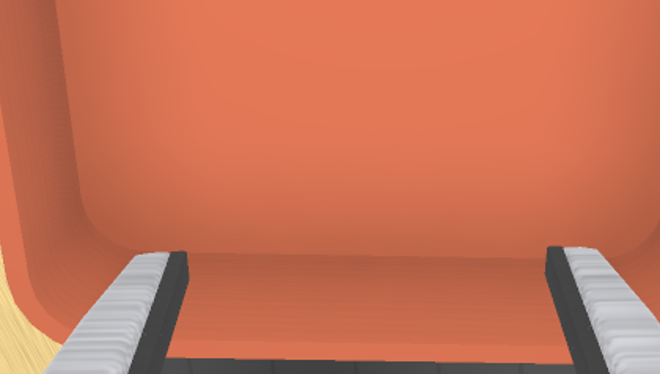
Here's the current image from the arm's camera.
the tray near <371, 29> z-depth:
0.242 metres.
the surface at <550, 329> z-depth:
0.243 metres.
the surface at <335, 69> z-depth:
0.248 metres.
